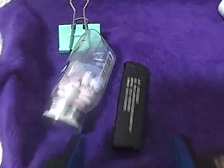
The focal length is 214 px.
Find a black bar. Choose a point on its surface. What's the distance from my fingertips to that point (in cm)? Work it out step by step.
Where the fingertips would meet: pixel (130, 139), depth ~ 13.1 cm
Black bar: pixel (130, 107), depth ~ 16.5 cm
Ahead = object depth - fingertip depth = 16.5 - 13.1 = 3.4 cm
Right of the fingertips ~ 0.0 cm
Down from the fingertips ~ -1.7 cm
Total distance = sqrt(ahead**2 + right**2 + down**2) = sqrt(3.4**2 + 0.0**2 + (-1.7)**2) = 3.8 cm
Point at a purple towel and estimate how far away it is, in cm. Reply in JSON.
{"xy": [168, 37], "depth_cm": 23.4}
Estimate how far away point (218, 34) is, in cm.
25.1
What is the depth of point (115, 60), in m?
0.204
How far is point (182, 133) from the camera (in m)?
0.169
